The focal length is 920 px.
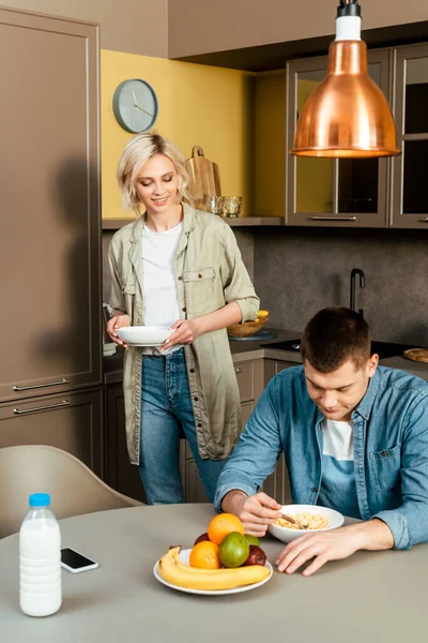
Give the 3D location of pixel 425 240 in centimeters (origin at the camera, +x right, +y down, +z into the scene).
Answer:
(97, -37, 422)

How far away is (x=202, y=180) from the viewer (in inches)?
174

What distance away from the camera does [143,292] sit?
3043mm

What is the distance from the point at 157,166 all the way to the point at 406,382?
1183 mm

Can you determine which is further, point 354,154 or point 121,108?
point 121,108

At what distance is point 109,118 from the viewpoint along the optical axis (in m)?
4.20

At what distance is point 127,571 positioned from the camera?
1.78 metres

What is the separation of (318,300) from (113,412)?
1473 millimetres

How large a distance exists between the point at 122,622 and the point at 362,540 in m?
0.53

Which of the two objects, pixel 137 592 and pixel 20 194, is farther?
pixel 20 194

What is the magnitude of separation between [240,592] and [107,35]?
3.11 m

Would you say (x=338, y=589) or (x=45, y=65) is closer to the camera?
(x=338, y=589)

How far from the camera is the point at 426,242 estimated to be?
4.22 m

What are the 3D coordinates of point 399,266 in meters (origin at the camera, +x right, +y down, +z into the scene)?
(0.87, -0.26, 4.34)

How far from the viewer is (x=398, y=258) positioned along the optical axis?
434 cm

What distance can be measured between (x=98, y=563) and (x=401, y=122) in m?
2.63

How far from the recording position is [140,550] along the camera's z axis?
74.5 inches

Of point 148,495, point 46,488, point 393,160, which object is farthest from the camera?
point 393,160

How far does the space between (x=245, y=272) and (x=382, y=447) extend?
1203mm

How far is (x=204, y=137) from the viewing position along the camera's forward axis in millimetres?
4609

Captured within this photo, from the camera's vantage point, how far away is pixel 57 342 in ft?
11.3

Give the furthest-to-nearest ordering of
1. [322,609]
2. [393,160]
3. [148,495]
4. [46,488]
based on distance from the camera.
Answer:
1. [393,160]
2. [148,495]
3. [46,488]
4. [322,609]

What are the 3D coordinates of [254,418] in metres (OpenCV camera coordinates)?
(0.10, 0.24, 2.27)
